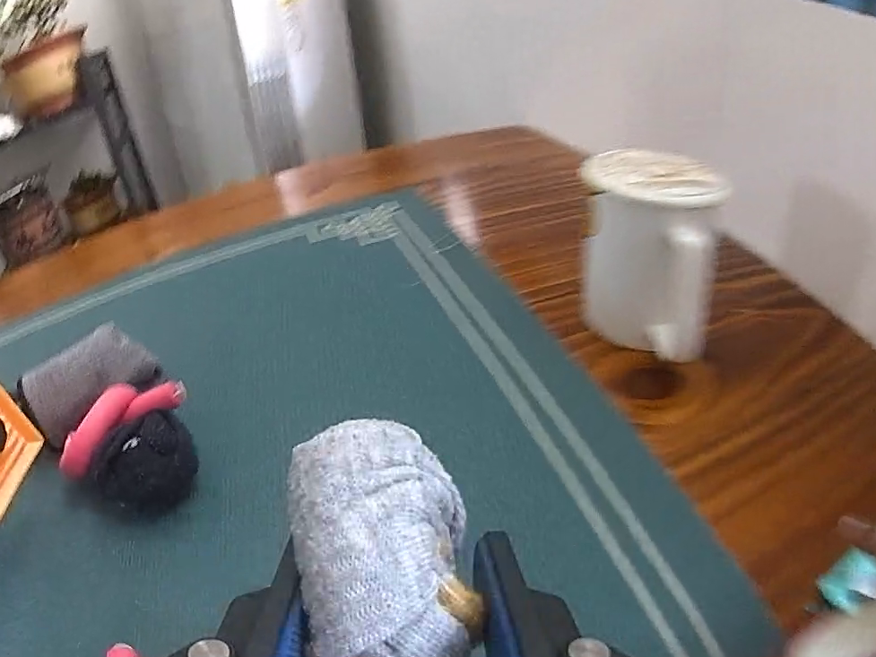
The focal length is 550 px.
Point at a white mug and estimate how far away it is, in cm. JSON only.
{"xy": [648, 271], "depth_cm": 26.6}
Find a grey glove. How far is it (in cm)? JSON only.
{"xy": [374, 509], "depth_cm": 10.2}
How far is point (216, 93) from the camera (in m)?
1.10
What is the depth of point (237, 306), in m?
0.40
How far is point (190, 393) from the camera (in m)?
0.33
